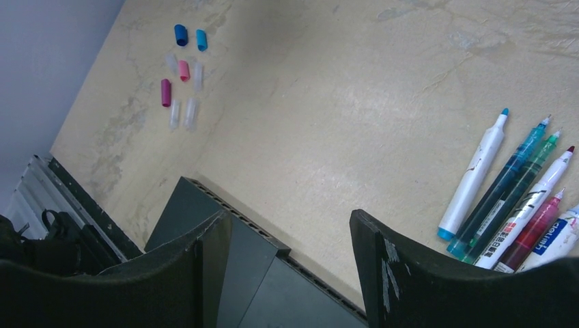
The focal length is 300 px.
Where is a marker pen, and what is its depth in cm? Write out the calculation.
Pixel: (493, 136)
Opposite edges: (443, 239), (507, 109)
Apparent span = √((507 − 443)² + (239 − 109)²) = 145 px
Physical span ≈ 11.1 cm
Distance from the camera = focal length × physical span / apparent span = 300 × 11.1 / 145 = 23.0 cm
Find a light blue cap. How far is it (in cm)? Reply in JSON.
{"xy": [445, 234], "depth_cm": 22.3}
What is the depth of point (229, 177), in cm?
34.6
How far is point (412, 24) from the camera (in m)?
0.284
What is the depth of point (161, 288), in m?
0.068
